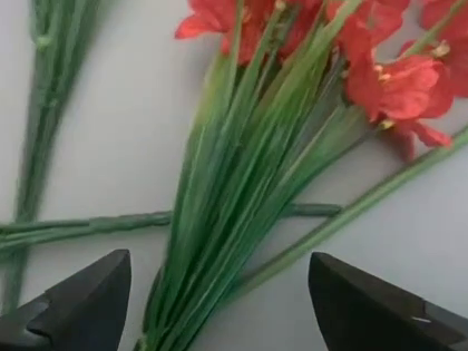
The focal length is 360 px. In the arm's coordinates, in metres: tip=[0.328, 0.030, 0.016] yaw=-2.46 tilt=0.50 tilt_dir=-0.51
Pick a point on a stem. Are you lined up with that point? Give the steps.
Stem: at (282, 261)
Where the gripper would land: (227, 260)
Offset right in the image ≈ 0.019 m
Offset up in the image ≈ -0.001 m
Image right, in the arm's axes = (cos(yaw), sin(yaw)) = (cos(-2.46), sin(-2.46)) = (-0.777, -0.630)
Image up, in the arm's axes = (-sin(yaw), cos(yaw)) = (0.630, -0.777)
Move = offset right * image right + offset up * image up = 0.019 * (-0.777, -0.630) + (-0.001) * (0.630, -0.777) = (-0.015, -0.011) m
Goal = tip + move = (0.328, 0.030) + (-0.015, -0.011) = (0.313, 0.019) m
Distance to move = sqrt((-0.015)^2 + (-0.011)^2) = 0.019 m
Lined up (within 0.02 m)? 0.019 < 0.02, so yes
